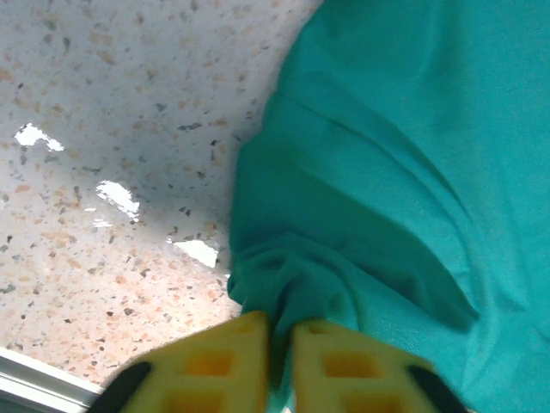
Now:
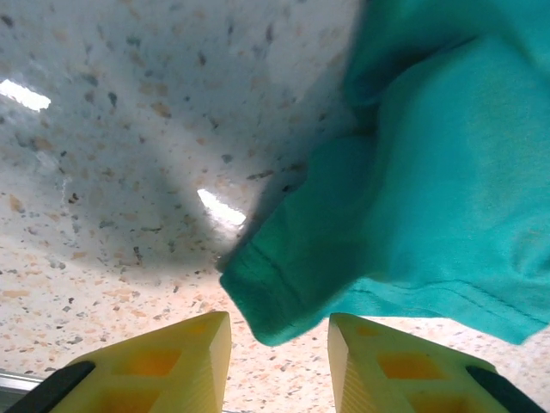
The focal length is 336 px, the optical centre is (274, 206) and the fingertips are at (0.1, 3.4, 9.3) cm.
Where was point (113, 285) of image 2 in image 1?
[51, 226]
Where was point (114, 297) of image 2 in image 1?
[51, 240]
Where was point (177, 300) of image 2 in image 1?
[112, 253]
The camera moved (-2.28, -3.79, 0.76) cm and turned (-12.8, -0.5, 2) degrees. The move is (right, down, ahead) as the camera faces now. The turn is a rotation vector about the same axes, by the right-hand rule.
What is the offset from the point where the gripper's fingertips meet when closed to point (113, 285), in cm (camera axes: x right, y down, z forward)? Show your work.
Same point in image 1: (51, 226)
Lens distortion: small
With the camera's turn undone = (51, 226) rotated by (12.8, 0.5, -2) degrees = (53, 158)
Parallax in y = 158 - 285 = -127 px
Pixels from centre = 158 - 206 = -48 px
Depth = (focal length * move down - pixels from centre * move ahead) / parallax = (336 * (-3.79) - (-48) * 0.76) / (-127) = (-1273.44 - (-36.48)) / (-127) = -1236.96 / (-127) = 9.7 cm
Right of the camera = (x - centre x) * depth / focal length = (113 - 274) * 9.7 / 336 = -4.6 cm
Down from the camera = (y - centre y) * depth / focal length = (285 - 206) * 9.7 / 336 = 2.3 cm
From the fingertips = (right, down, depth) - fingertips = (-4.6, 2.3, 9.7) - (0.1, 3.4, 9.3) = (-4.7, -1.1, 0.4) cm
Between the fingers? maybe
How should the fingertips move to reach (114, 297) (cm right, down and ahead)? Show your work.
Same point in image 1: (51, 240)
Lens distortion: small
With the camera's turn undone = (51, 240) rotated by (12.8, 0.5, -2) degrees = (55, 172)
Parallax in y = 172 - 297 = -125 px
Pixels from centre = 172 - 206 = -34 px
Depth = (focal length * move down - pixels from centre * move ahead) / parallax = (336 * (-3.79) - (-34) * 0.76) / (-125) = (-1273.44 - (-25.84)) / (-125) = -1247.6 / (-125) = 10.0 cm
Right of the camera = (x - centre x) * depth / focal length = (114 - 274) * 10.0 / 336 = -4.8 cm
Down from the camera = (y - centre y) * depth / focal length = (297 - 206) * 10.0 / 336 = 2.7 cm
From the fingertips = (right, down, depth) - fingertips = (-4.8, 2.7, 10.0) - (0.1, 3.4, 9.3) = (-4.9, -0.7, 0.7) cm
Between the fingers? maybe
